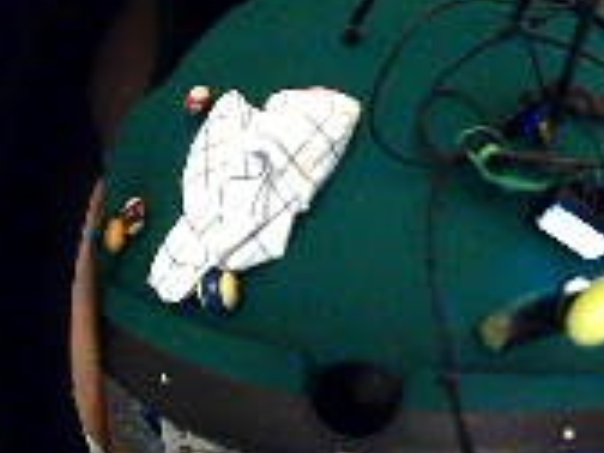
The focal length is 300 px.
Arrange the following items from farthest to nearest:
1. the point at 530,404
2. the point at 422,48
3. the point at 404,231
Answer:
1. the point at 422,48
2. the point at 404,231
3. the point at 530,404

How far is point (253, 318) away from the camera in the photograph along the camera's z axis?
0.406 m

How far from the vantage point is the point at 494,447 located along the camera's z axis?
0.240 metres

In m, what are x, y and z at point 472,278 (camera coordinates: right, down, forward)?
(0.217, 0.068, 0.333)

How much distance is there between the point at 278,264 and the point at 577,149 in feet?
1.800

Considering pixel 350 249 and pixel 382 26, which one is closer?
pixel 350 249

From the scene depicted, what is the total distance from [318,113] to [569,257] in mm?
429

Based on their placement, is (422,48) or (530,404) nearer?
(530,404)

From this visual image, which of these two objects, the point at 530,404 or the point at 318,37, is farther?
the point at 318,37

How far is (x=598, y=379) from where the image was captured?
19.7 centimetres

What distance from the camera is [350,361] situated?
1.126 ft

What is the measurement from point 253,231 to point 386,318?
0.663 ft

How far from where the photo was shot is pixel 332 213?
423mm

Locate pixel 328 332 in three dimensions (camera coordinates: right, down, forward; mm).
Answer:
(27, 129, 366)

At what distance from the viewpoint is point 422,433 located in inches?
10.72

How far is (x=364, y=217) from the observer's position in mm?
408

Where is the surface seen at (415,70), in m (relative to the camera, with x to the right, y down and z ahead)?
(0.174, -0.302, 0.502)

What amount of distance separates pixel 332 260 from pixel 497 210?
9.74 inches

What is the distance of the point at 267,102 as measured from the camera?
0.534 m

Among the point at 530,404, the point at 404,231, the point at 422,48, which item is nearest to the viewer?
the point at 530,404

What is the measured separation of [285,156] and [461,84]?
35.3 cm

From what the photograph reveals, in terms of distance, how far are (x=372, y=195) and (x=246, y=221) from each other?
17.7 centimetres

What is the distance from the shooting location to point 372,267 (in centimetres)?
37.9
